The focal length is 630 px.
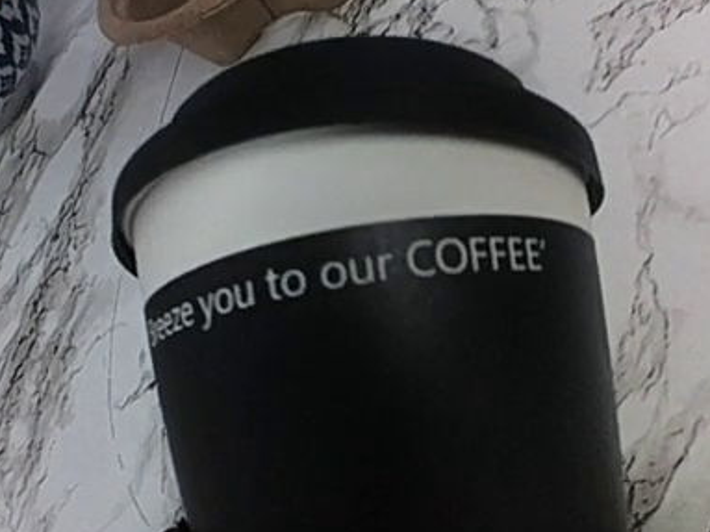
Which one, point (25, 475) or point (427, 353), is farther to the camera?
point (25, 475)

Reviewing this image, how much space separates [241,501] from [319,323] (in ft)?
0.089

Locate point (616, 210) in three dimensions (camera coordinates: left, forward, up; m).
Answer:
(-0.064, 0.145, 0.014)

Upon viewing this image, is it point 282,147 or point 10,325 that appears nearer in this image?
point 282,147

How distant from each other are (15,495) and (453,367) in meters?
0.188

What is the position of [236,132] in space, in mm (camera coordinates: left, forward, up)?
(16, 80, 17)

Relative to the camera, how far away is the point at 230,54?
0.212 m

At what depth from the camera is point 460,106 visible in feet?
0.257

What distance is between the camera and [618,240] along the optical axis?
0.466 ft

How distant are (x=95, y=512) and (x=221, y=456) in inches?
4.86

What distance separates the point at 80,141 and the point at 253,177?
192mm

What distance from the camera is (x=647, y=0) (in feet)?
0.531

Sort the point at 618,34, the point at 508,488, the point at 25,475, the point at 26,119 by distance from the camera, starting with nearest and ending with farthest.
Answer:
the point at 508,488, the point at 618,34, the point at 25,475, the point at 26,119

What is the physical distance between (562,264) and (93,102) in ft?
0.733

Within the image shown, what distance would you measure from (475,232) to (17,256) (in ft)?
0.705

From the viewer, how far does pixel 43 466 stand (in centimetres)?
18.8

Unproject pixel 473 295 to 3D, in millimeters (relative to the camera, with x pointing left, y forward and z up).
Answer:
(-14, 76, -4)

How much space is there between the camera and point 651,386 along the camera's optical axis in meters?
0.128

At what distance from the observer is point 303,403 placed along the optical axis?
0.246 ft

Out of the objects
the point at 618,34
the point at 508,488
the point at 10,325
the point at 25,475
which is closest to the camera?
the point at 508,488

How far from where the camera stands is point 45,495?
0.184 meters

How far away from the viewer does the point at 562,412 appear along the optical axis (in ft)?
0.257

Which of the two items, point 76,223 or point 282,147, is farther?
point 76,223
